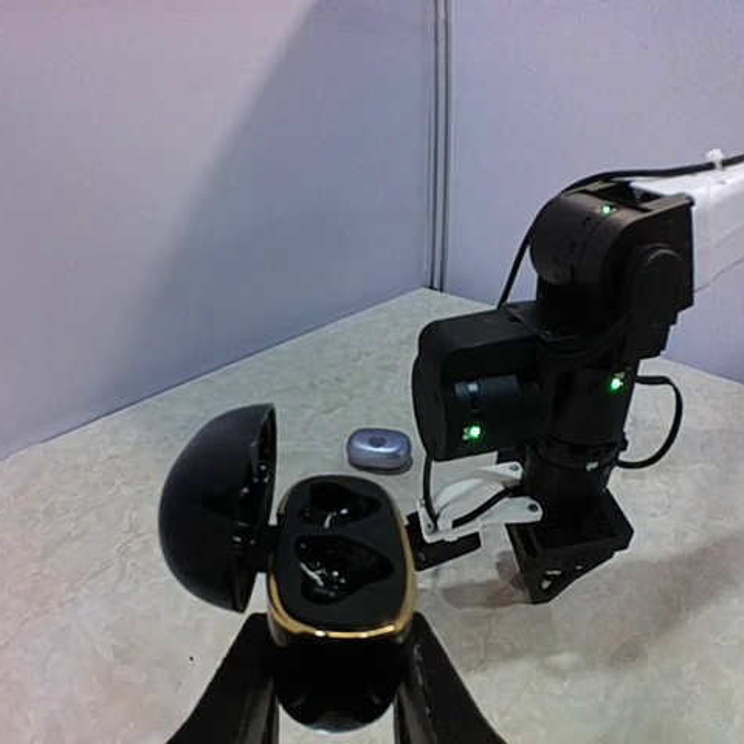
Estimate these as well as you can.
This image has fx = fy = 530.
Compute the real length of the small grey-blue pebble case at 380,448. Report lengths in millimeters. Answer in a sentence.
Taking its longest dimension, the small grey-blue pebble case at 380,448 measures about 63 mm.
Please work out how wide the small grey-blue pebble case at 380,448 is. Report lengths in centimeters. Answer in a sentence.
In reality, the small grey-blue pebble case at 380,448 is 4.4 cm wide.
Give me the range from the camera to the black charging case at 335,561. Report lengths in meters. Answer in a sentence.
Along the camera's viewing axis, the black charging case at 335,561 is 0.079 m out.
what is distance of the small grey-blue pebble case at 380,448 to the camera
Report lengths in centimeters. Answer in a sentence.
Seen from the camera, the small grey-blue pebble case at 380,448 lies at a depth of 49.9 cm.
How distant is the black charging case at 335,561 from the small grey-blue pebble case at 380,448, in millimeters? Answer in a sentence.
A straight line from the small grey-blue pebble case at 380,448 to the black charging case at 335,561 would be 425 mm long.
